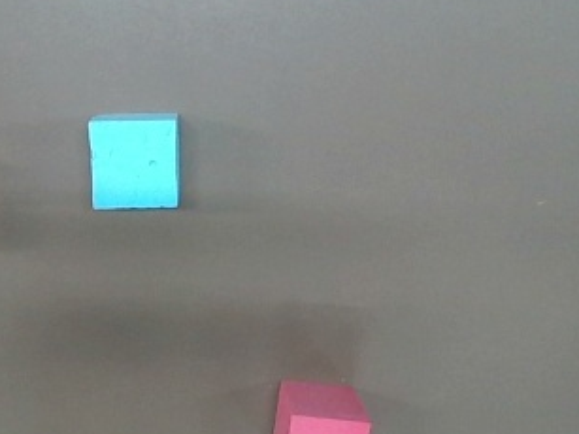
pixel column 246, row 185 z-depth = 55.4 cm
depth of pixel column 0, row 274 = 54.0 cm
pixel column 27, row 193 depth estimate = 53.0 cm
dist pixel column 23, row 329 to pixel column 402, row 0 = 37.8 cm
